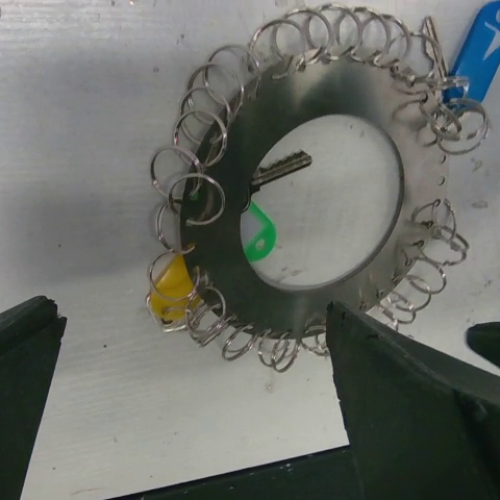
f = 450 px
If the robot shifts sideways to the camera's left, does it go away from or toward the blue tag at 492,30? away from
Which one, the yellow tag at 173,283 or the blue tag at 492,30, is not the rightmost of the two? the yellow tag
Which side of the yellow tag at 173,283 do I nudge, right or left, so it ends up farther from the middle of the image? right
